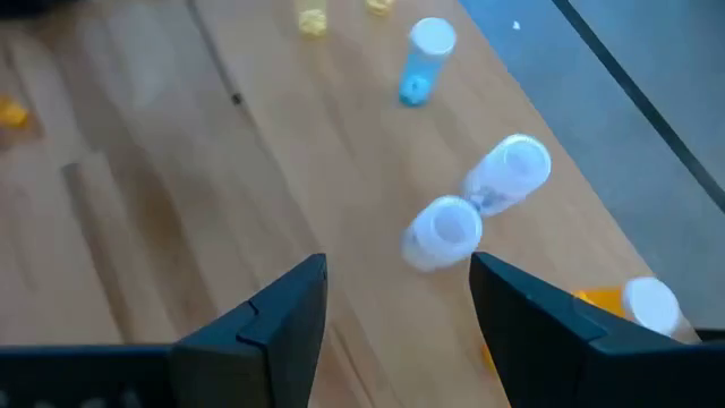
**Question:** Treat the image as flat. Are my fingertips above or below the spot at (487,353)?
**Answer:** In the image, the fingertips are above the spot at (487,353).

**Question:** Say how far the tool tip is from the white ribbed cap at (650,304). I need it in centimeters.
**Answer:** The straight-line distance between the gripper tips and the white ribbed cap at (650,304) is 15.2 centimeters.

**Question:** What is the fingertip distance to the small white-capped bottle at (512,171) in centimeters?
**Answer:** Distance from the fingertips to the small white-capped bottle at (512,171): 11.5 centimeters.

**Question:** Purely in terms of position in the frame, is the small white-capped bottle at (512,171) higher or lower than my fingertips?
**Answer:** In the frame, the small white-capped bottle at (512,171) appears higher than the fingertips.

